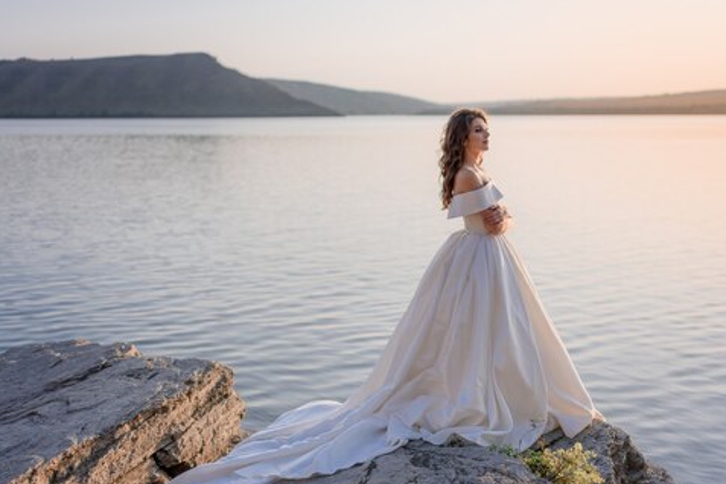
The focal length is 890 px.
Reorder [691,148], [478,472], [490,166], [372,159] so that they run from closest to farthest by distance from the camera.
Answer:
[478,472]
[490,166]
[372,159]
[691,148]

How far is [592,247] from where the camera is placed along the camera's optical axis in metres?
21.3

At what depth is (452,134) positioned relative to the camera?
6888 millimetres

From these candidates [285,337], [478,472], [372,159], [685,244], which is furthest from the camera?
[372,159]

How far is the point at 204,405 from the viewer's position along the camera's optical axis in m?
7.28

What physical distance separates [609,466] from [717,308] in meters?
9.79

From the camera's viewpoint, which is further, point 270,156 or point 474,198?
point 270,156

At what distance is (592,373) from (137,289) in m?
8.28

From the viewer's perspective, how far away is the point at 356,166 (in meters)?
50.6

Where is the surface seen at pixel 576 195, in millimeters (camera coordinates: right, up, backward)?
(7998, 1747, -33677)

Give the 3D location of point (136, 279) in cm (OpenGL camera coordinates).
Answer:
(-425, -70, -1675)

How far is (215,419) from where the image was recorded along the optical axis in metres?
7.37

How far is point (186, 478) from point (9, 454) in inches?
47.0

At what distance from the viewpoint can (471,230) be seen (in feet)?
22.8

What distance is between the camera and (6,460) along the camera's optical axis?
581 centimetres

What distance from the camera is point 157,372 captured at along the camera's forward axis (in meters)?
7.29

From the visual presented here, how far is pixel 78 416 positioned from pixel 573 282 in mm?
11974

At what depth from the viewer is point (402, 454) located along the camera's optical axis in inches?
240

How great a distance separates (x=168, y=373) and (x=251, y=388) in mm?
3355

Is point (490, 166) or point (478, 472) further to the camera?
point (490, 166)

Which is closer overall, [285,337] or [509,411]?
[509,411]

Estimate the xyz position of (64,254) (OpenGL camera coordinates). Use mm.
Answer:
(-6423, -278, -19191)

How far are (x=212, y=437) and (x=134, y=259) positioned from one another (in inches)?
478
